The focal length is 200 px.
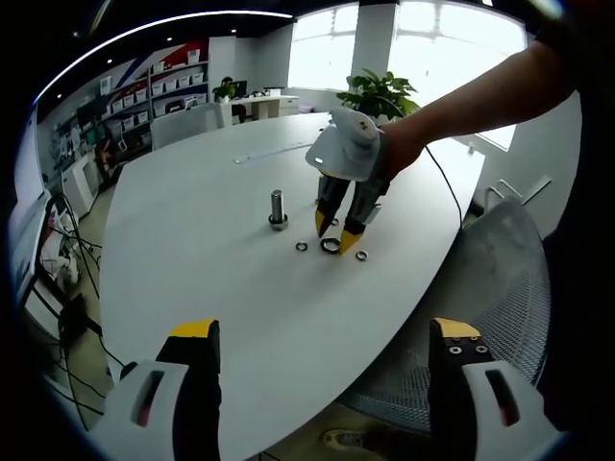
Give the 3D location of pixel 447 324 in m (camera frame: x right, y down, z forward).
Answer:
(0.069, 0.048, 0.086)

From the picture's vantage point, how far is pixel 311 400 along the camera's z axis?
158 millimetres

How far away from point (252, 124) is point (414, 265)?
1106mm

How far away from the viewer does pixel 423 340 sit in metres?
0.214

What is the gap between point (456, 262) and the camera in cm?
31.9

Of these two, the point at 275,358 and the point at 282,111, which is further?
the point at 282,111

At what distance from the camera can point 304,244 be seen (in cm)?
32.3

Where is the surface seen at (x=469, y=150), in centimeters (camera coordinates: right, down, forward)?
(123.9, -69.9, 121.7)

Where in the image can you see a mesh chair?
(480, 279)

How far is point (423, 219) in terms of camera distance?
1.325 feet

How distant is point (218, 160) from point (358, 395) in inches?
26.93

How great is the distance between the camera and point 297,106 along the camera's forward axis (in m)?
3.354

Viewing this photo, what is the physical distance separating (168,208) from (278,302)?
1.146 ft

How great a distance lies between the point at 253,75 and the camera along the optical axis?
13.013 feet

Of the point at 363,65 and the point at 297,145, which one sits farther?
the point at 363,65

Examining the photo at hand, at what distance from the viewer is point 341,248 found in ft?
0.980

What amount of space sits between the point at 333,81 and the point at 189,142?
3304 millimetres

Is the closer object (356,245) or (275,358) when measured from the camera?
(275,358)
